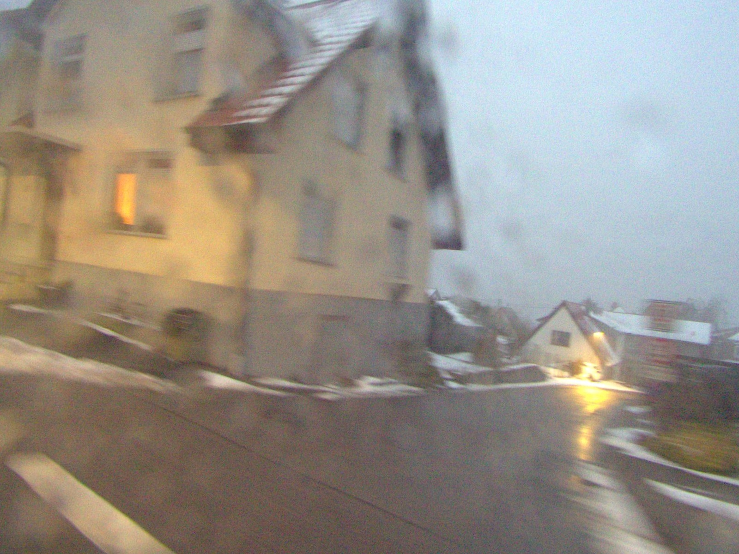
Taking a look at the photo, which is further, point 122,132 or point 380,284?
point 380,284

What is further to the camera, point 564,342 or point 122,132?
point 564,342

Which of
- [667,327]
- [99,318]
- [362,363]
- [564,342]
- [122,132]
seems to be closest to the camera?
[99,318]

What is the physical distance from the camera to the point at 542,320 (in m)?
46.9

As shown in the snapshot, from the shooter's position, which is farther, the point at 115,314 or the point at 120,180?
the point at 120,180

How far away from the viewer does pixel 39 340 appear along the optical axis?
285 inches

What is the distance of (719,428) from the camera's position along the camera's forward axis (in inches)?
362

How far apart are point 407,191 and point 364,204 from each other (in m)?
2.35

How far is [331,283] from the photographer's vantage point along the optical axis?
11008 mm

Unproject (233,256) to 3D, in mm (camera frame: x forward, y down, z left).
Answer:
(8445, -347, 2443)

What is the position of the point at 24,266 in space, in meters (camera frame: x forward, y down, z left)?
(10.98, -0.21, 7.84)

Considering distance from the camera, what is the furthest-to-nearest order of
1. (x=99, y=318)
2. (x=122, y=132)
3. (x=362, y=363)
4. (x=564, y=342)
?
(x=564, y=342), (x=362, y=363), (x=122, y=132), (x=99, y=318)

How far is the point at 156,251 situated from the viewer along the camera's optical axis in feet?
31.0

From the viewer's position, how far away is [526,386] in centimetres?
2133

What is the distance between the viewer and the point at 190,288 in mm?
8801

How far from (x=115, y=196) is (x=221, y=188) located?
350 cm

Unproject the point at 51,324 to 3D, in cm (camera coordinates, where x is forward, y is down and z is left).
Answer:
(839, 81, 556)

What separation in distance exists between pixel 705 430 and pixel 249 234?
10068 mm

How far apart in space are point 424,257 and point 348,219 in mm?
4675

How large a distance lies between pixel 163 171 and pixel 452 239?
964 centimetres

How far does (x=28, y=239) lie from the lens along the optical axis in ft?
39.0

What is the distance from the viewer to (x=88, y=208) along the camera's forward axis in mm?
10747

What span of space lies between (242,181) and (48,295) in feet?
15.7
